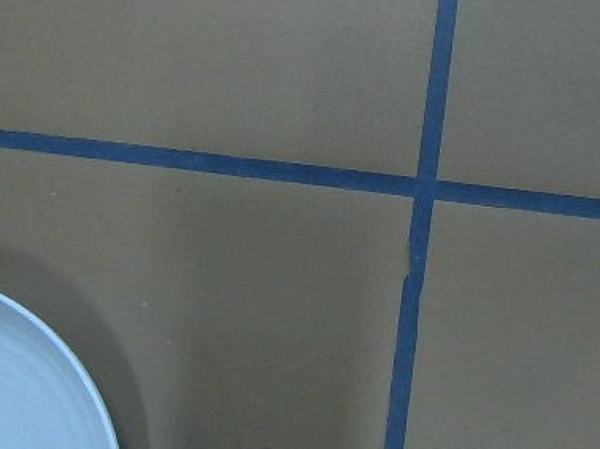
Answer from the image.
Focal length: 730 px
Question: How far away does pixel (23, 175) sit from the point where this was shot?
Answer: 40.8 centimetres

Question: How far away does pixel (48, 286) sit from the point where this was shot?
Answer: 40.5 centimetres

Question: How far away does pixel (248, 272) sit from the point where this was shot?
Answer: 38.7 centimetres

Question: How far away does pixel (503, 379) sit from the point where this was shot?
Answer: 36.4 centimetres

